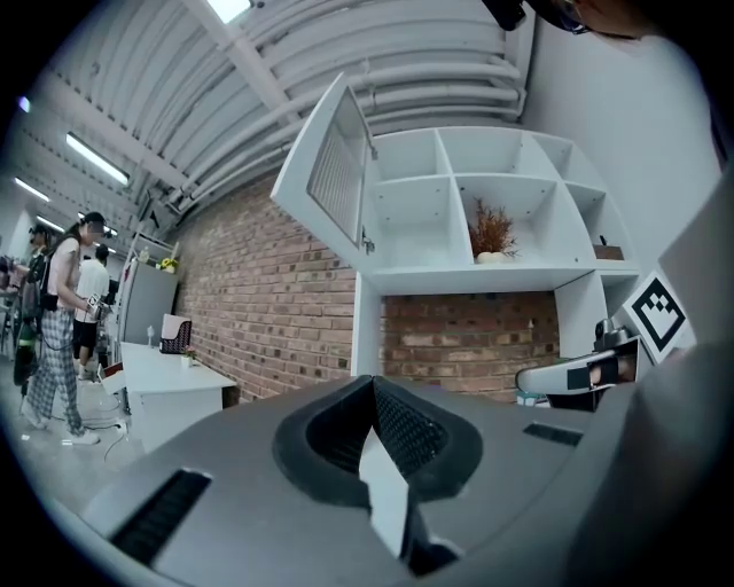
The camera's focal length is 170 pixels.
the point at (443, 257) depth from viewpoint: 64 cm.
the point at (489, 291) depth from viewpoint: 56 cm.
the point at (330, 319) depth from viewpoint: 78 cm.
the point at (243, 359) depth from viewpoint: 87 cm.
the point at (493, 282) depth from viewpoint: 46 cm.
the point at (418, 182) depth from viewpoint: 50 cm.
